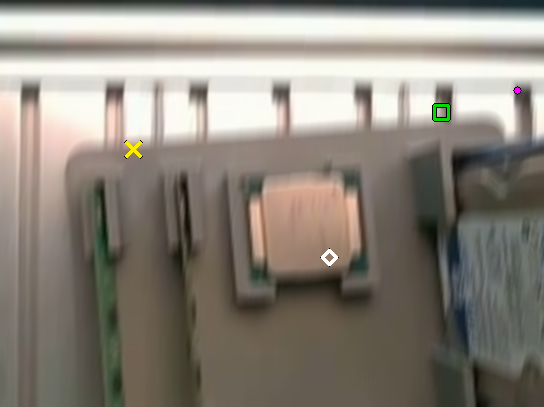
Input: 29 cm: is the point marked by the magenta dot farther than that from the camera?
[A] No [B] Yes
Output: B
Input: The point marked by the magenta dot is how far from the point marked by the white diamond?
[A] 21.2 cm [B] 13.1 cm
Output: B
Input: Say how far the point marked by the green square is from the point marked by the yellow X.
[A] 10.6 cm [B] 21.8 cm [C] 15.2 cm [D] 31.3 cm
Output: C
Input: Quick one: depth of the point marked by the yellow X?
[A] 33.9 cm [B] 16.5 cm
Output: A
